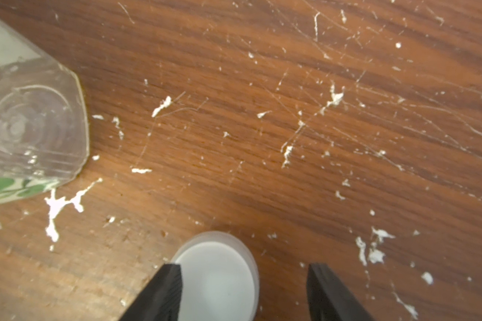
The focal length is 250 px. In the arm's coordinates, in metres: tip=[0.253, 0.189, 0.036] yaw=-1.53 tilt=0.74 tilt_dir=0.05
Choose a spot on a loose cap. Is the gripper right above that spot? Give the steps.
Loose cap: at (216, 290)
Spot straight below the gripper: (235, 277)
Error right in the picture: about -0.008 m
Error up in the picture: about -0.005 m
Picture right, in the arm's axes = (cos(yaw), sin(yaw)) = (cos(-1.53), sin(-1.53)) = (0.041, -0.999)
Picture up, in the arm's axes = (-sin(yaw), cos(yaw)) = (0.999, 0.041)
Move = error right * picture right + error up * picture up = -0.008 * (0.041, -0.999) + (-0.005) * (0.999, 0.041) = (-0.005, 0.008) m
Goal = tip + move = (0.253, 0.189) + (-0.005, 0.008) = (0.248, 0.197) m
Length of the move = sqrt((-0.005)^2 + 0.008^2) = 0.009 m
Lined up (within 0.02 m)? 0.009 < 0.02, so yes
